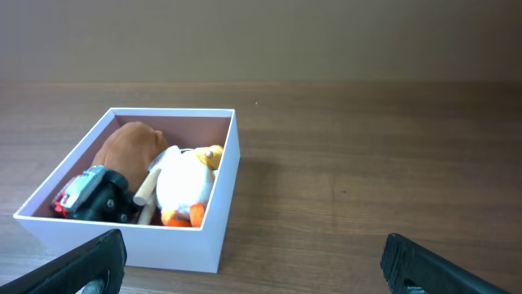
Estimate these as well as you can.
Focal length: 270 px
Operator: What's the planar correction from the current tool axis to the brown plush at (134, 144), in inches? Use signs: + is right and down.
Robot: [-6.3, 2.7]
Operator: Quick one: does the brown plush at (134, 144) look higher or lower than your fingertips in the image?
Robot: higher
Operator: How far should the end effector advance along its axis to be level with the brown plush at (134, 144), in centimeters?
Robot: 23.8
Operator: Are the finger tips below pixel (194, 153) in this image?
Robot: yes
